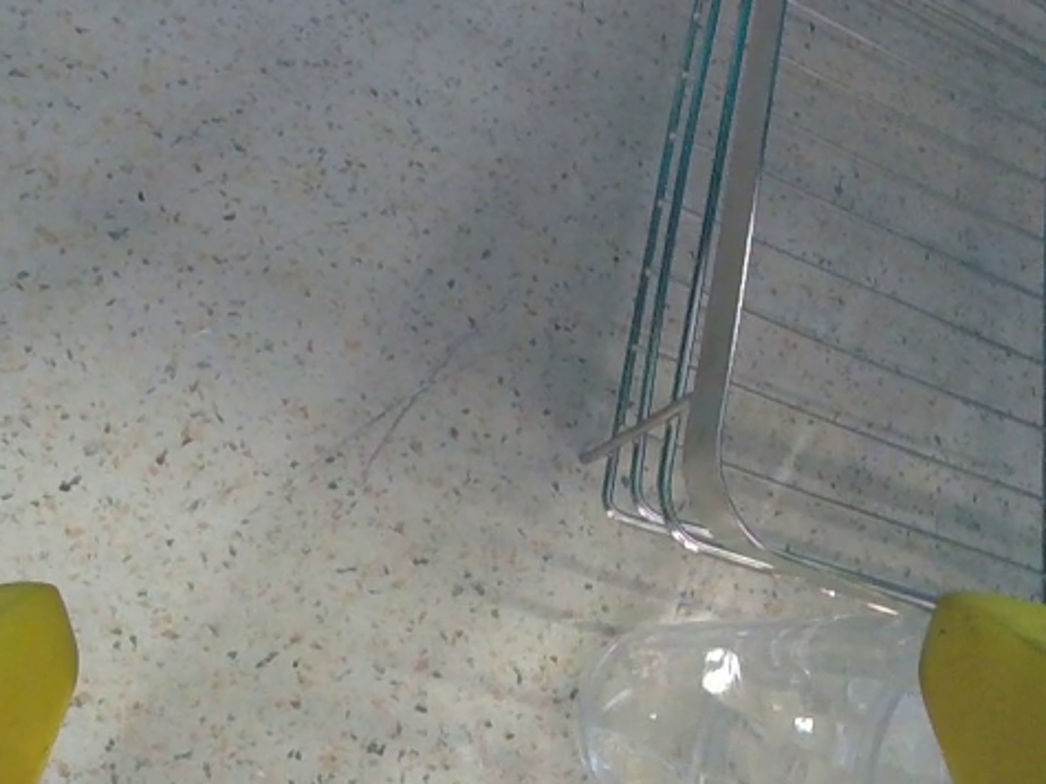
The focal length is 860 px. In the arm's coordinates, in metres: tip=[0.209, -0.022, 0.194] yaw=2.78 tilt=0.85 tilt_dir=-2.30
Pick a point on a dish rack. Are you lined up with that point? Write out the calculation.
Dish rack: at (747, 146)
Where the gripper would land if lowered vertically: (266, 605)
Error right in the picture ~ 0.103 m
Error up in the picture ~ 0.118 m
Picture right, in the arm's axes = (cos(yaw), sin(yaw)) = (cos(2.78), sin(2.78)) = (-0.935, 0.354)
Picture up, in the arm's axes = (-sin(yaw), cos(yaw)) = (-0.354, -0.935)
Move = error right * picture right + error up * picture up = 0.103 * (-0.935, 0.354) + 0.118 * (-0.354, -0.935) = (-0.138, -0.074) m
New position = tip + move = (0.209, -0.022) + (-0.138, -0.074) = (0.071, -0.096) m
Distance to move = sqrt((-0.138)**2 + (-0.074)**2) = 0.157 m
Lined up (within 0.02 m)? 0.157 >= 0.02, so no
